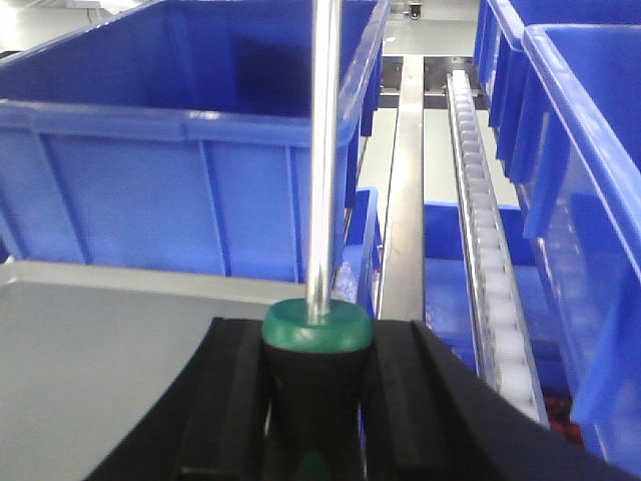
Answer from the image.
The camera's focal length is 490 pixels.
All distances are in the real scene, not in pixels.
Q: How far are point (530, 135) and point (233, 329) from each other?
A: About 478mm.
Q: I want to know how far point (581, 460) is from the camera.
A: About 67mm.
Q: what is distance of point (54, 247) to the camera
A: About 466mm.
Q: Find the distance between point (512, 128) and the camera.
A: About 589mm.
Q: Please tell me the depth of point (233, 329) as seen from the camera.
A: About 113mm.
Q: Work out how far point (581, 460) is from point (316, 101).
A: About 86mm.
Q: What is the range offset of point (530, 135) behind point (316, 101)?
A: About 397mm.
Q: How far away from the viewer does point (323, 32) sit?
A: About 111mm.
